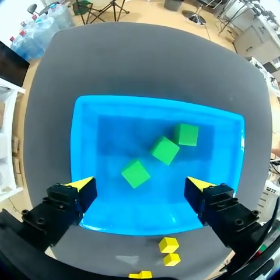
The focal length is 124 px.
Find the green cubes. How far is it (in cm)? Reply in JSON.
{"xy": [164, 149], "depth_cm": 16.4}
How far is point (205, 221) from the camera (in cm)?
6.4
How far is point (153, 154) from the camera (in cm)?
16.3
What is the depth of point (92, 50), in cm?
19.3
